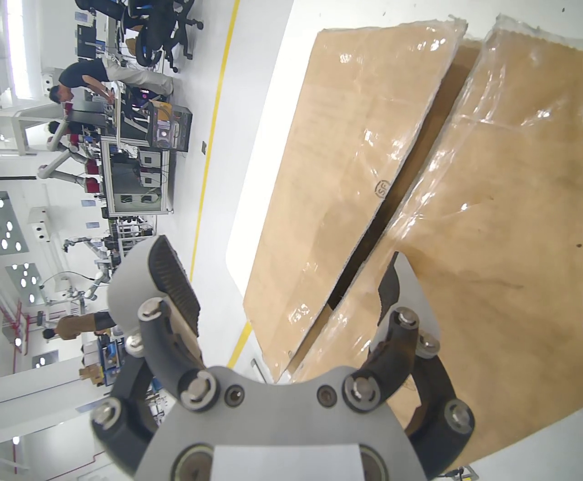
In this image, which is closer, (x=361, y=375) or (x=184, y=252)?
(x=361, y=375)

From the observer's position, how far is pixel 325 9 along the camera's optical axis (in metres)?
0.322

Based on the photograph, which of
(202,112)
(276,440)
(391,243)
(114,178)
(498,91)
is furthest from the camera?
(114,178)

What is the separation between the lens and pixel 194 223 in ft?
8.813

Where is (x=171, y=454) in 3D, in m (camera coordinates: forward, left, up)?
(0.047, 0.026, -0.050)

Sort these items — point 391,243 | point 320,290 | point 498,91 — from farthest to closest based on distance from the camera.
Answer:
point 320,290 > point 391,243 > point 498,91

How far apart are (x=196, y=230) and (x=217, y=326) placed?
1166 millimetres

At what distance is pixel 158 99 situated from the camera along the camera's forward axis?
2.856 m

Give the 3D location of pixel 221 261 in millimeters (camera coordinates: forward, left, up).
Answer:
(2202, 627, -192)

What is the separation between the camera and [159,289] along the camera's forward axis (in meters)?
0.088

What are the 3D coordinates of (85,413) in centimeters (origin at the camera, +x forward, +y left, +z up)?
(461.7, 465.8, -401.5)

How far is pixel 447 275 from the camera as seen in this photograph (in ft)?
0.370

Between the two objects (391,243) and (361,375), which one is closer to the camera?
(361,375)

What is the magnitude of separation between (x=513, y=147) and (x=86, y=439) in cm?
744.5

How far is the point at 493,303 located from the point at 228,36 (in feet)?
7.571

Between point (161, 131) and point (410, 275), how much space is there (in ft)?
9.572

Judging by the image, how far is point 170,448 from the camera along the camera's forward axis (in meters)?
0.048

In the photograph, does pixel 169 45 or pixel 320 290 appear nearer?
pixel 320 290

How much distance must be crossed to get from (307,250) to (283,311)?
0.080 meters

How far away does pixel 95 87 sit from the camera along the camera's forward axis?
2.245m

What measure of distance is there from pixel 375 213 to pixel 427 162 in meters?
0.038

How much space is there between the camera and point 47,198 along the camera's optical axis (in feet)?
14.302

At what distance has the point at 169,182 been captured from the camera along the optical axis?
3.294 metres
